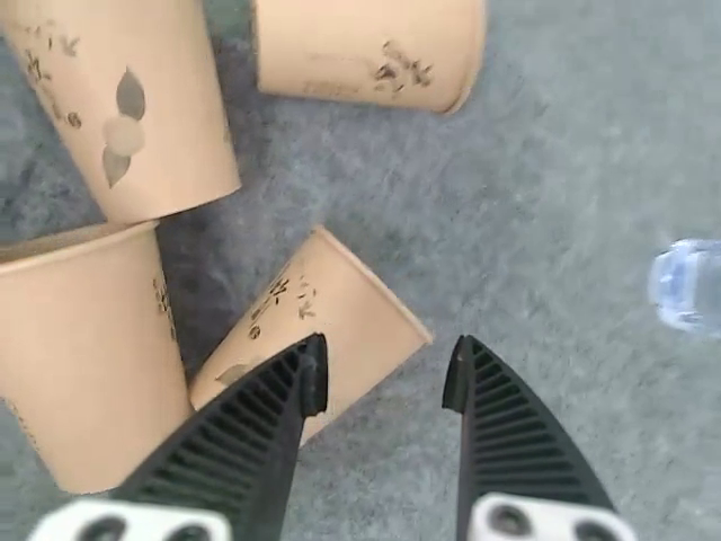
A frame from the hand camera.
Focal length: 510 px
The spot at pixel (564, 269) or the leaf-printed paper cup at pixel (327, 316), farther from camera? Answer in a sentence.

Between the spot at pixel (564, 269) and the leaf-printed paper cup at pixel (327, 316), the object deeper in the scene is the spot at pixel (564, 269).

please estimate depth for the spot at pixel (224, 240)
In m, please. Answer in a sentence.

The distance from the camera to the spot at pixel (224, 240) is 0.236 meters.

Which one is closer up, the spot at pixel (667, 68) or the spot at pixel (432, 183)? Answer in a sentence.

In this photo, of the spot at pixel (667, 68) and the spot at pixel (432, 183), the one closer to the camera is the spot at pixel (432, 183).

